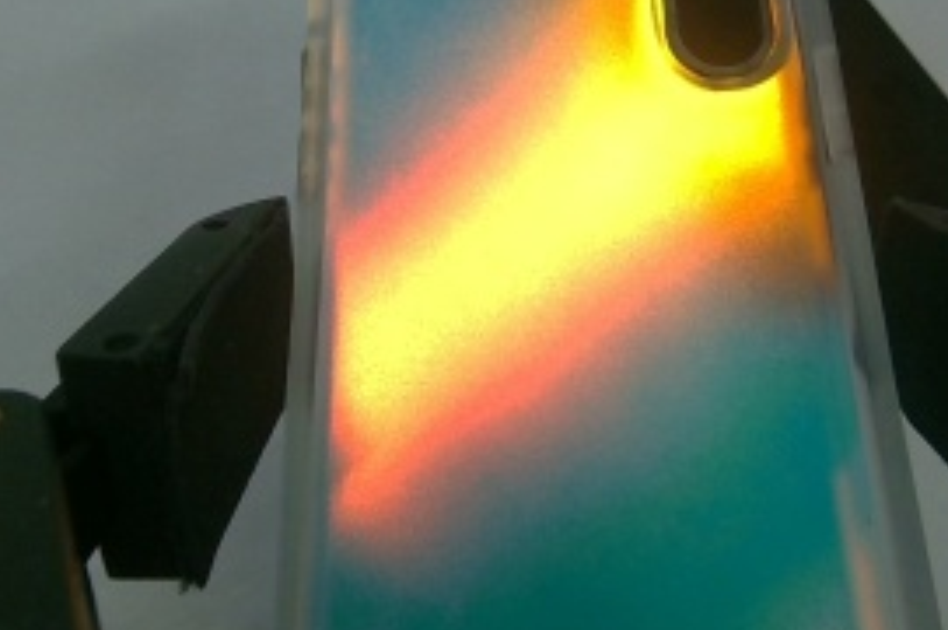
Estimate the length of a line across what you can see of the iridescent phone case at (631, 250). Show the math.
Physical span ~ 6.6 cm
Endpoints: (298, 254), (864, 248)
Span in the image = sqrt((864 - 298)**2 + (254 - 248)**2) = 566 px
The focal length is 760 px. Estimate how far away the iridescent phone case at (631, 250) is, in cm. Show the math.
Distance from the camera = focal length * physical span / span in the image = 760 * 6.6 / 566 = 8.9 cm
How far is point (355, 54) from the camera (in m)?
0.10
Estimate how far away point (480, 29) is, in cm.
9.6
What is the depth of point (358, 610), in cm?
8.0
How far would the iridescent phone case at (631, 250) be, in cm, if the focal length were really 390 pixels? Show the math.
Distance from the camera = focal length * physical span / span in the image = 390 * 6.6 / 566 = 4.5 cm
